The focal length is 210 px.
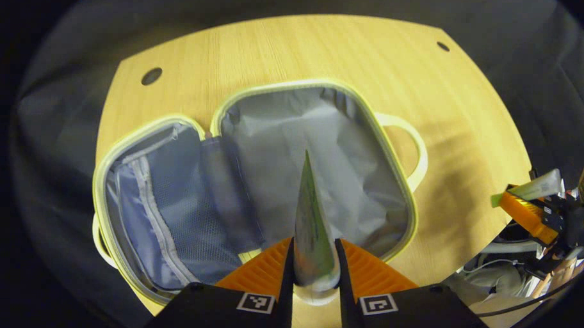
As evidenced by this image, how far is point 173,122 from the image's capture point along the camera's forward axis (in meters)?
0.256

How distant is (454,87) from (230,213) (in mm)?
628

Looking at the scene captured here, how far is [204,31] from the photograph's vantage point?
39.0cm

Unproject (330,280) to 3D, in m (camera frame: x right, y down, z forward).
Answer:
(0.018, 0.070, 0.090)

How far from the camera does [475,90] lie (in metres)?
0.410

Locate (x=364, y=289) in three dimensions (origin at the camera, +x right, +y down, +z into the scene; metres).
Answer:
(0.032, 0.068, 0.076)

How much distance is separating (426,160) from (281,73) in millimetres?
346

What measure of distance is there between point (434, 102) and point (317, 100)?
30.2 centimetres

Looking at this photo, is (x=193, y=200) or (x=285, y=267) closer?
(x=285, y=267)

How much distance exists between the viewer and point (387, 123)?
348mm

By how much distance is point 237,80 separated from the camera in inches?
14.06

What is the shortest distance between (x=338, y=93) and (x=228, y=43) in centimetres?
30.8

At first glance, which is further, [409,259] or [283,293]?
[409,259]

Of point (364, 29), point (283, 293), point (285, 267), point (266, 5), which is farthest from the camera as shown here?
point (364, 29)

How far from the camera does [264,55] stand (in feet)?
1.240

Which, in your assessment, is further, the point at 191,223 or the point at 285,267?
the point at 191,223

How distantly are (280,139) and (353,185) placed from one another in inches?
5.56

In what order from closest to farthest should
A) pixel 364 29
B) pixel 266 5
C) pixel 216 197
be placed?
pixel 216 197, pixel 266 5, pixel 364 29

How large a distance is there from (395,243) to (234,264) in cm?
21.5

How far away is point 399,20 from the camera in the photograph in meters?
0.446

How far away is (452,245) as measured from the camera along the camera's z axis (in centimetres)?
28.7

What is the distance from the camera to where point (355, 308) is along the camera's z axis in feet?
0.201

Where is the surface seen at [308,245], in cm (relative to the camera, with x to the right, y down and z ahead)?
(0.8, 5.3, 10.8)
